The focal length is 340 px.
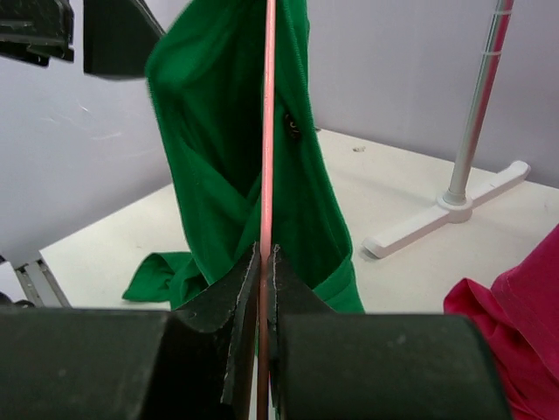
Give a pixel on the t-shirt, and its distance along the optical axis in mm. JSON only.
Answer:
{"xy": [218, 132], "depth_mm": 206}

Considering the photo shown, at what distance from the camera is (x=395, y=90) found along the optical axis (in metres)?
0.74

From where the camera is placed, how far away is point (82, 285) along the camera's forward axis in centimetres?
55.2

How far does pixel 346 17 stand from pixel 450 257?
55.5 centimetres

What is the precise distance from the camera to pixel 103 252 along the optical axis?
61.6 centimetres

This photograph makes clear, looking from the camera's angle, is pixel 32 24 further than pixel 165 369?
Yes

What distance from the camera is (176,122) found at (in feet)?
0.61

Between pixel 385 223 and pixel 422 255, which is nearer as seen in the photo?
pixel 422 255

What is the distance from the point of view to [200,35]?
17.4 cm

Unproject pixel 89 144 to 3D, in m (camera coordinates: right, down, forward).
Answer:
(-0.379, -0.140, 0.676)

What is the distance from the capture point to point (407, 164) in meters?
0.72

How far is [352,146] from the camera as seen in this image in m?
0.83

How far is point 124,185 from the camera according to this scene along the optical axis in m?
0.76

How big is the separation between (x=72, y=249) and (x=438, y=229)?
65.3 centimetres

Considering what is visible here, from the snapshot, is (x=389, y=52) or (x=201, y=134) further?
(x=389, y=52)

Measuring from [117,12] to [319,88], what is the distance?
0.74 meters

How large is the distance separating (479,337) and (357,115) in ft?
2.82

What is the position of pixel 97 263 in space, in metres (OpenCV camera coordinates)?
(-0.318, 0.085, 0.593)
